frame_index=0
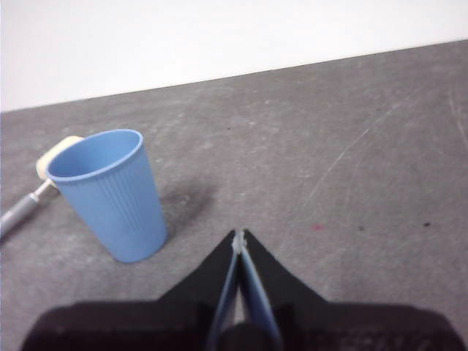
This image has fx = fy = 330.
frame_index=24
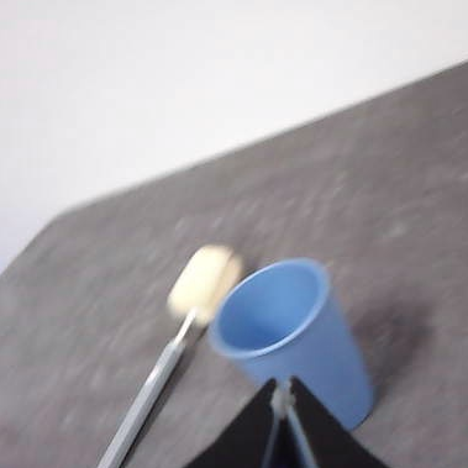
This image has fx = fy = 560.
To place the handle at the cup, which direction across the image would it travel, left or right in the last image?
Right
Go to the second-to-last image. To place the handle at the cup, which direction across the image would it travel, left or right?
Right
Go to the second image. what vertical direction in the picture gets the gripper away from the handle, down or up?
Up
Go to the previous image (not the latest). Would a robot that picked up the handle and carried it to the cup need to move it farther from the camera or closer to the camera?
Closer
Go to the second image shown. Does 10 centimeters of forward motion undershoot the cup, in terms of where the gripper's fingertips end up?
Yes
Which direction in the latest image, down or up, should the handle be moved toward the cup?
Up
